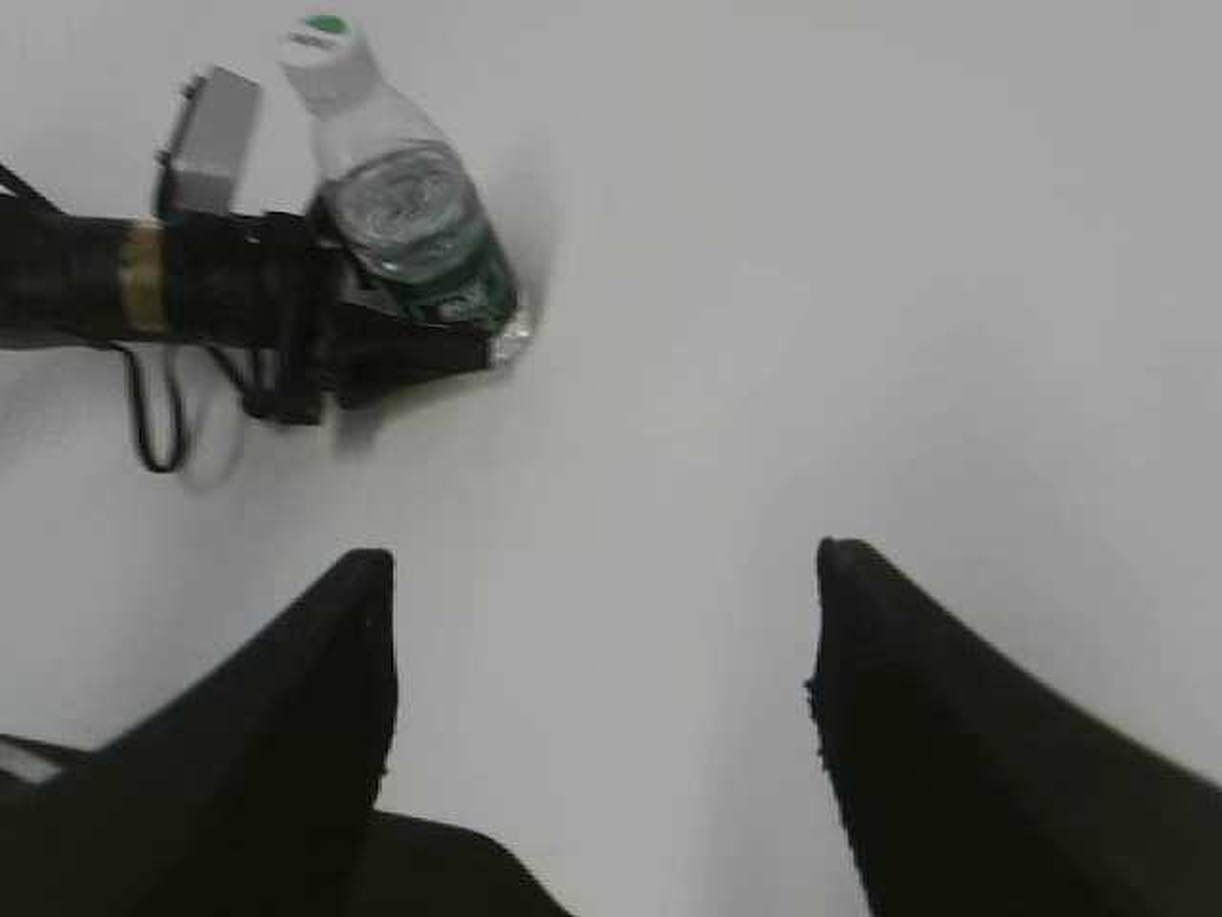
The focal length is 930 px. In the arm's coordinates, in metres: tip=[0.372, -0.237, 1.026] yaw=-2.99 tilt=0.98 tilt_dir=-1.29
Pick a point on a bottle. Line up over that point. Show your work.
Bottle: pixel (413, 220)
Spot straight below the gripper: (740, 855)
Error right in the image ≈ -0.103 m
Error up in the image ≈ 0.226 m
Image right, in the arm's axes = (cos(yaw), sin(yaw)) = (cos(-2.99), sin(-2.99)) = (-0.989, -0.151)
Image up, in the arm's axes = (-sin(yaw), cos(yaw)) = (0.151, -0.989)
Move = error right × image right + error up × image up = -0.103 × (-0.989, -0.151) + 0.226 × (0.151, -0.989) = (0.136, -0.208) m
Target = tip + move = (0.372, -0.237) + (0.136, -0.208) = (0.508, -0.445) m
Distance to move = √(0.136² + (-0.208)²) = 0.249 m
Lined up before moving (within 0.02 m)? 0.249 ≥ 0.02, so no
